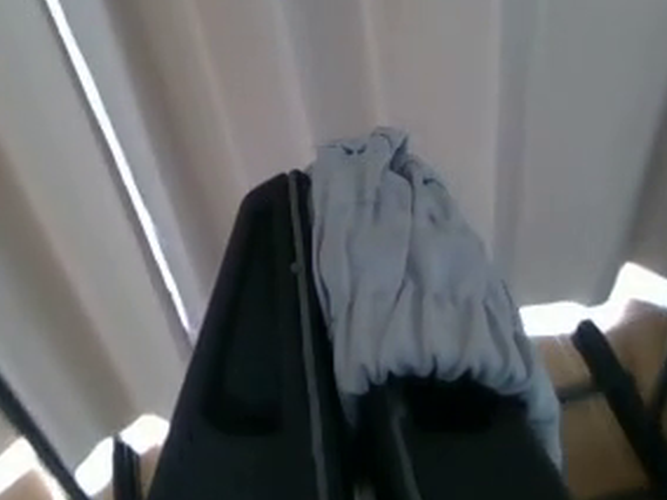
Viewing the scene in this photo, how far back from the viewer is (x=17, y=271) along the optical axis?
2.862 ft

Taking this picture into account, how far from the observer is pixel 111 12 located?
2.041ft

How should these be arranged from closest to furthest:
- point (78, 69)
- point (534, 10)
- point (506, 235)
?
point (78, 69)
point (534, 10)
point (506, 235)

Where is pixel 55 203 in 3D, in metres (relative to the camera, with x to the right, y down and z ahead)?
(-0.308, -0.053, 0.820)

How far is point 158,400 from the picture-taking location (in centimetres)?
112.4

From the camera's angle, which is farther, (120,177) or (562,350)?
(562,350)

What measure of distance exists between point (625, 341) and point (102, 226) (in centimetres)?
82.8

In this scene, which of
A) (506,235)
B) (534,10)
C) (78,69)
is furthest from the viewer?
(506,235)

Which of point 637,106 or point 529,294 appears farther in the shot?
point 529,294

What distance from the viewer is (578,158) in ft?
3.225

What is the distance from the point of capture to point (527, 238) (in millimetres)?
1088

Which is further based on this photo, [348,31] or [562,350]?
[562,350]

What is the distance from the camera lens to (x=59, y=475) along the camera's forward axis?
0.832 metres

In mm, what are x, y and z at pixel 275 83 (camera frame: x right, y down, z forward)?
(-59, -165, 748)

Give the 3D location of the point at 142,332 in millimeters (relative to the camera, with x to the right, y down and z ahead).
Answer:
(-251, 105, 981)

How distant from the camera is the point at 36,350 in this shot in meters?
0.958

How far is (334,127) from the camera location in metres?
0.817

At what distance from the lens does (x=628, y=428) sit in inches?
44.70

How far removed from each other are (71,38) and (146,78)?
8.7cm

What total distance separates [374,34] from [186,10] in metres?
0.190

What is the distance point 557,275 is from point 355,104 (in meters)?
0.494

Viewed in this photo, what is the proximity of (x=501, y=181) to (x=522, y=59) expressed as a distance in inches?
5.93

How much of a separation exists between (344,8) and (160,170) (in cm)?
24.0
